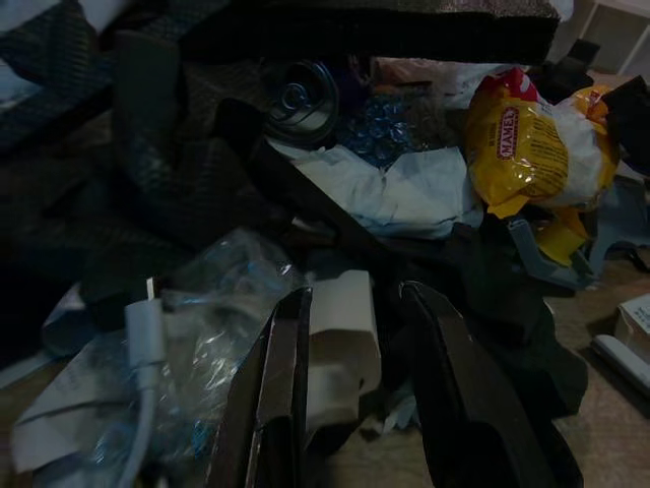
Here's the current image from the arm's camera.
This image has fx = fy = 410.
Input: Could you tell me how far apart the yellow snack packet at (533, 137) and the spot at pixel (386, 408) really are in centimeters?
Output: 13.6 cm
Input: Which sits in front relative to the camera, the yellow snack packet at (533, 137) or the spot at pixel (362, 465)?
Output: the spot at pixel (362, 465)
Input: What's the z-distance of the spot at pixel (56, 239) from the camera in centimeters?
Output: 11.9 cm
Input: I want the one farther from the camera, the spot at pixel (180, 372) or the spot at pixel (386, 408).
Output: the spot at pixel (386, 408)
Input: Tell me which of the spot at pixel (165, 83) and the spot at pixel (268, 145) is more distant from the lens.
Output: the spot at pixel (268, 145)
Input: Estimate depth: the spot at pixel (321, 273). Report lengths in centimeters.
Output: 15.4 cm
